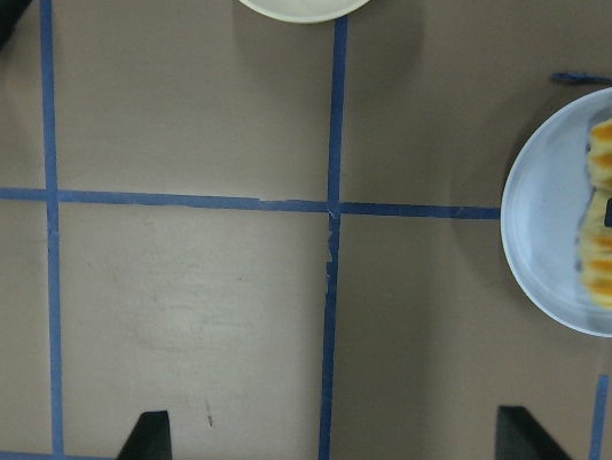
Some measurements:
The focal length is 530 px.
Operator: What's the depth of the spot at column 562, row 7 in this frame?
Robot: 42.8 cm
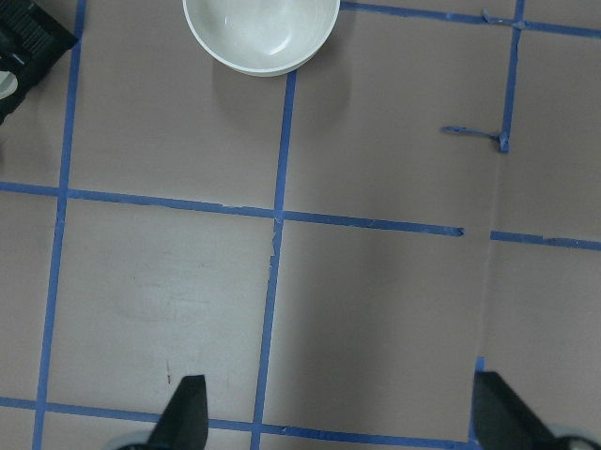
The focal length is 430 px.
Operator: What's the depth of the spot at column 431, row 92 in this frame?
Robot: 48.3 cm
